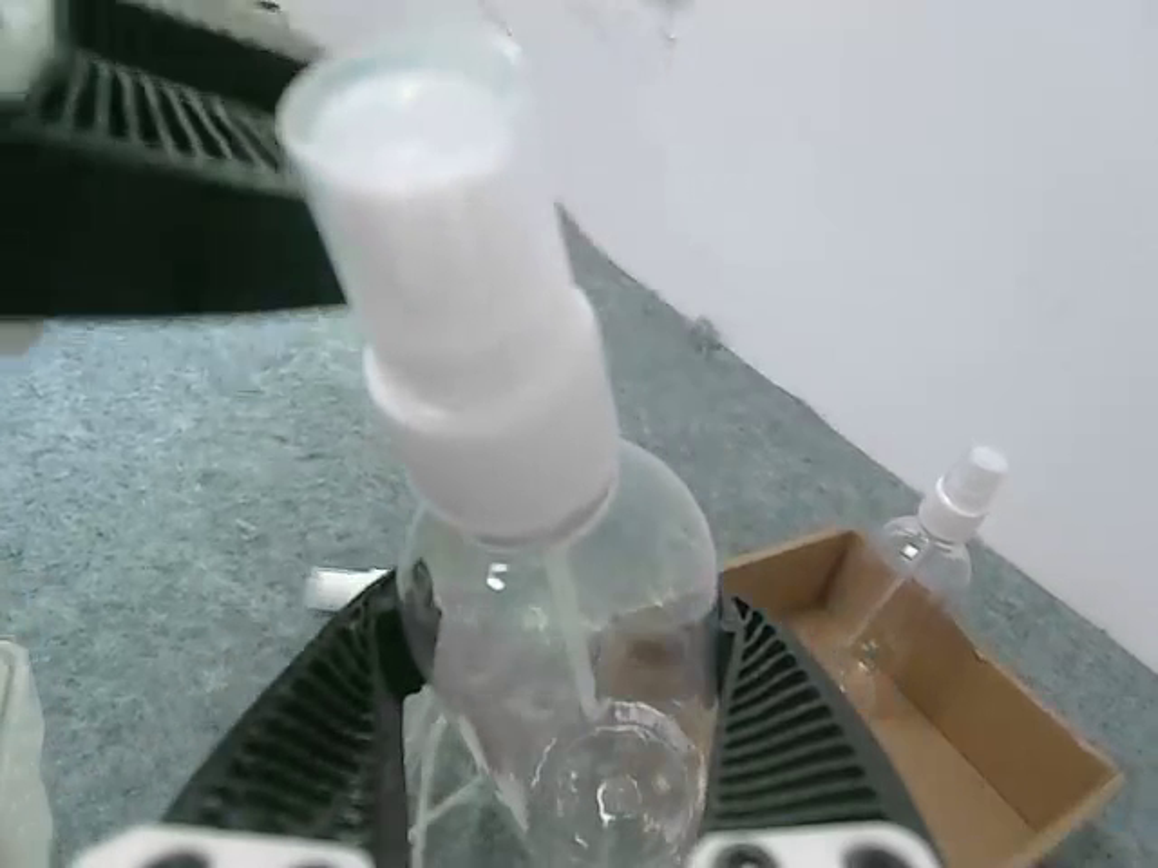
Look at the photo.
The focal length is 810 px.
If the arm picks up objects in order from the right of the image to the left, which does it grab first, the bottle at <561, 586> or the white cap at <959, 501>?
the white cap
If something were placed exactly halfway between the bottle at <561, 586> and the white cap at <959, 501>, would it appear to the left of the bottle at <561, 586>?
no
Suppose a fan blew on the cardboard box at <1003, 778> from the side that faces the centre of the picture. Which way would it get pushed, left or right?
right
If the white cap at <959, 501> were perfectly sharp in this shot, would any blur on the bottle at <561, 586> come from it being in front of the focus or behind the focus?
in front of the focus
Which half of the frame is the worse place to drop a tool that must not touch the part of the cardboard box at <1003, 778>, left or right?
right
